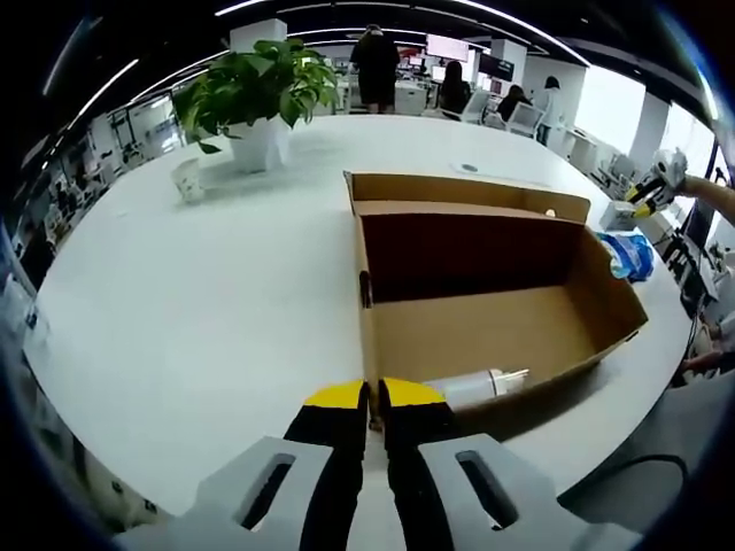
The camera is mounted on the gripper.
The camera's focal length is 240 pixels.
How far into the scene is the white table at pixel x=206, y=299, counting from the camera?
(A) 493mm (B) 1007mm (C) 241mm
C
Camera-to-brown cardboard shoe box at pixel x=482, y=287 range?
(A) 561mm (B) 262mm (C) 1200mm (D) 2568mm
B
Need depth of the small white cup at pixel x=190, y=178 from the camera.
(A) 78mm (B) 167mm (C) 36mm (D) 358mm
D
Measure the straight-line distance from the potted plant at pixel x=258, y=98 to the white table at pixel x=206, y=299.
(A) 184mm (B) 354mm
B
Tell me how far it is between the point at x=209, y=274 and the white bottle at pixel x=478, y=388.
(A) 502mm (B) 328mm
B
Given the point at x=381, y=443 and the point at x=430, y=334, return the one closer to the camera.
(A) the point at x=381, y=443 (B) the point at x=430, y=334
A
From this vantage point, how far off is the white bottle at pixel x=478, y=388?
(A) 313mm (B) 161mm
B
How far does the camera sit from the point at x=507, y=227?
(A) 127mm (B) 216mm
B
